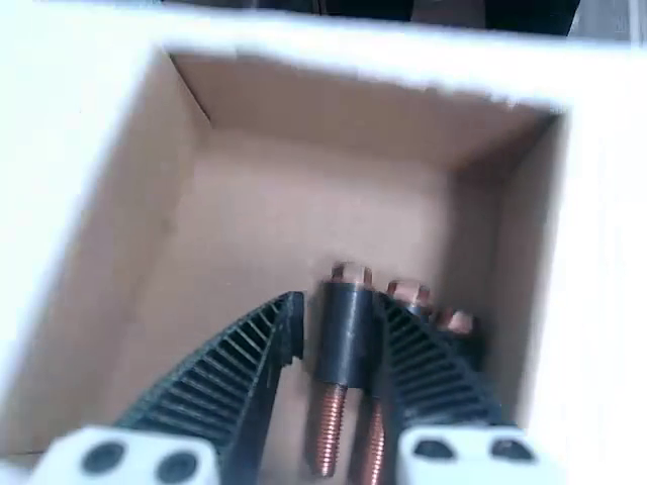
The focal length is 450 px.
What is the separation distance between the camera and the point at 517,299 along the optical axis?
14.2 centimetres

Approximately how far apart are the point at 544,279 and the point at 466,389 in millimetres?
55

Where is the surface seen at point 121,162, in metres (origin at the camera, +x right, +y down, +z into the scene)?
(-0.077, -0.029, 0.167)

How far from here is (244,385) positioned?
3.91 inches

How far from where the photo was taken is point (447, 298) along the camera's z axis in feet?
0.590

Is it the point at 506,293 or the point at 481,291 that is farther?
the point at 481,291

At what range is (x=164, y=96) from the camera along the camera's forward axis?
18.2 centimetres

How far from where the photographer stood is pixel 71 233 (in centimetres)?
15.2

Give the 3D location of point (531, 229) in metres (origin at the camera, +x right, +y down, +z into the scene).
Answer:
(0.063, -0.004, 0.144)

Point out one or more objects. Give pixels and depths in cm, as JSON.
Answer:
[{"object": "cardboard box", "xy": [253, 193], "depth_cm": 20.4}]

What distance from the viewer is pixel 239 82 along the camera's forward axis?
181 millimetres

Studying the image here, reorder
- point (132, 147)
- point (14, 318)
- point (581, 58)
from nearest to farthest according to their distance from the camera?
point (14, 318), point (132, 147), point (581, 58)

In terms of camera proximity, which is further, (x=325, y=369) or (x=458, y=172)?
(x=458, y=172)

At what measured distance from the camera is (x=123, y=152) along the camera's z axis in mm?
167

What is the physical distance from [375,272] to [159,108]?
0.354 feet

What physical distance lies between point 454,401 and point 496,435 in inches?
0.47

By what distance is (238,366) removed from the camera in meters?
0.105

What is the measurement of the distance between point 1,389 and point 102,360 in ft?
0.141
